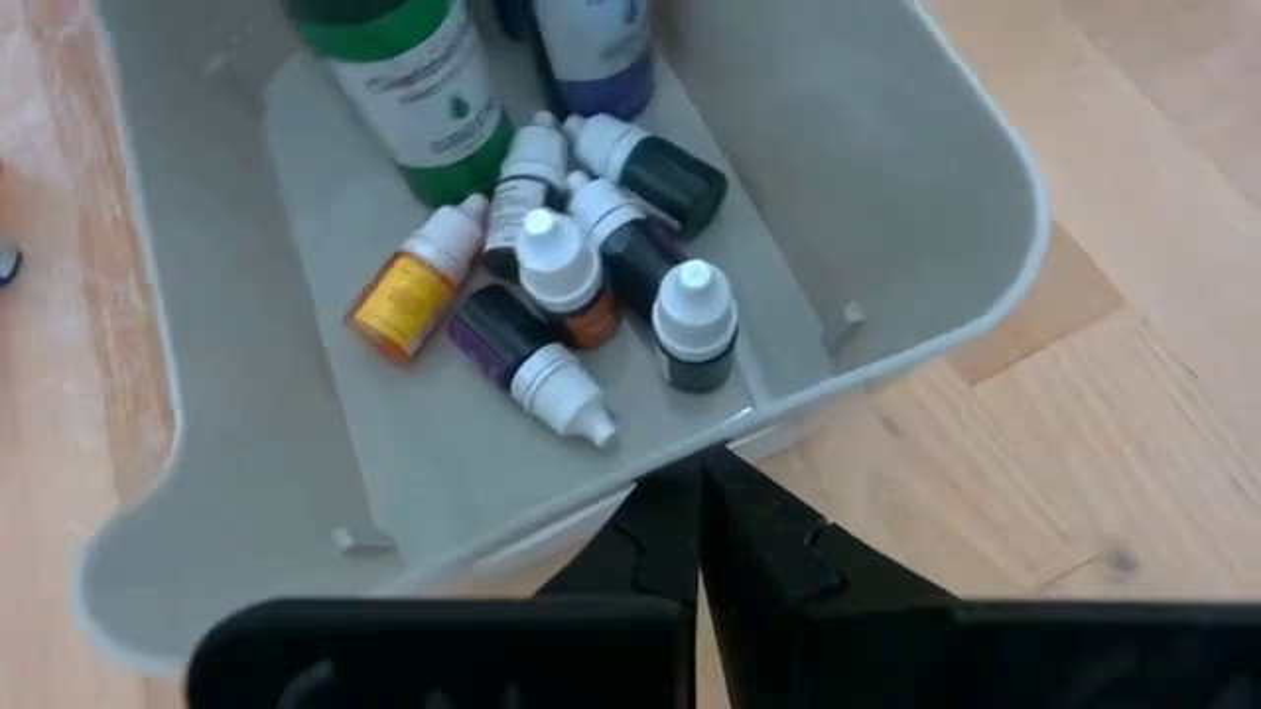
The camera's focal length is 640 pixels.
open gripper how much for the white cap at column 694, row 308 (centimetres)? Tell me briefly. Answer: roughly 1.7 cm
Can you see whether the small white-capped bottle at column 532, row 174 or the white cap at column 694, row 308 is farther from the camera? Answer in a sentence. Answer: The small white-capped bottle is further away.
